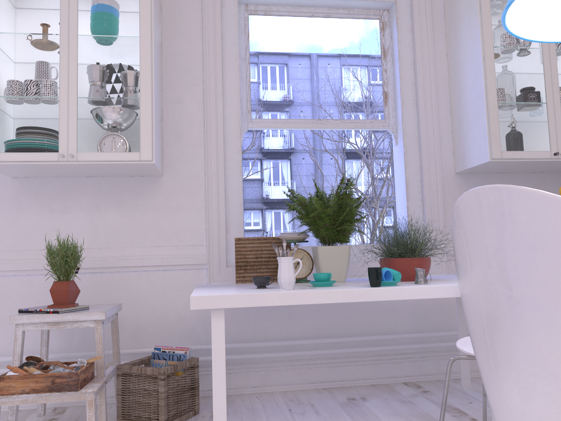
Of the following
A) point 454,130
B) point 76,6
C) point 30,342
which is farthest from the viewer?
point 454,130

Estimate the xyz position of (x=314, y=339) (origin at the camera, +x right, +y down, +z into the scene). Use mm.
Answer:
(193, 738, 2780)

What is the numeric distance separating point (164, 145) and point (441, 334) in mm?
1973

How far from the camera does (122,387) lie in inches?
89.3

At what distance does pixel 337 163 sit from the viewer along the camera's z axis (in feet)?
16.0

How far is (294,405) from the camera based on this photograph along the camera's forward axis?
96.7 inches

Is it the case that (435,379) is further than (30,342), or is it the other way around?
(435,379)

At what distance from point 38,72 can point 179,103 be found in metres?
0.77

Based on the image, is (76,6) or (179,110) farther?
(179,110)

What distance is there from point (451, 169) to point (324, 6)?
134cm

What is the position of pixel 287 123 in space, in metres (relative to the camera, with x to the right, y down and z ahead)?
(0.05, -0.55, 3.08)

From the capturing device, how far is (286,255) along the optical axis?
2028 millimetres

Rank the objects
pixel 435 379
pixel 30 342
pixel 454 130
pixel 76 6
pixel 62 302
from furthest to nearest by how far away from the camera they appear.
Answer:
pixel 454 130
pixel 435 379
pixel 30 342
pixel 76 6
pixel 62 302

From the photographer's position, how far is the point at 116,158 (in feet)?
7.86

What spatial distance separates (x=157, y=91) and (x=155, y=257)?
0.92 m

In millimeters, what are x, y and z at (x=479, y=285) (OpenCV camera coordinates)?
(281, 107, 688)

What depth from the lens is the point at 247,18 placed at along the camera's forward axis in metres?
3.11

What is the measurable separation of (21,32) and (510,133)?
261 centimetres

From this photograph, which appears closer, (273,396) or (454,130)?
(273,396)

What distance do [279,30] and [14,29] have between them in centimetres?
153

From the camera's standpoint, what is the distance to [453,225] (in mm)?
785

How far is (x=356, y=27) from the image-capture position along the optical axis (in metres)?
3.22

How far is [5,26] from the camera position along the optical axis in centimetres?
238
